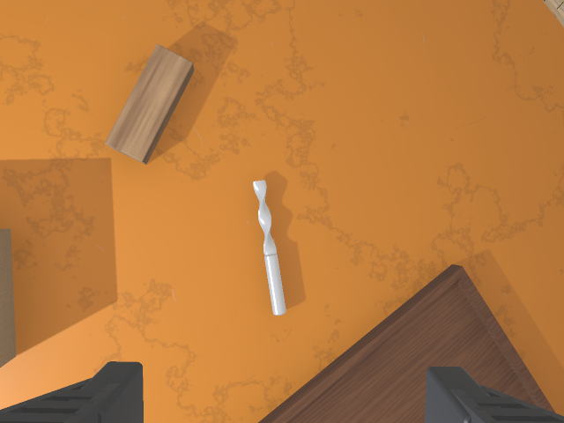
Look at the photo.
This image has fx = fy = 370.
- What is the distance between the camera and the block at pixel (151, 104) in meters? Answer in a sentence.
- It's about 0.271 m away.
- Please tell me whether point (549, 37) or point (106, 333) is farther from the camera. Answer in a sentence.
- Point (549, 37) is the farther one.
- From this vantage point, how far off is point (359, 415) in meters? Tell me briefly.
- 0.314 m from the camera.
- Does the camera see point (363, 222) from a shorter distance than point (120, 147)?
- no
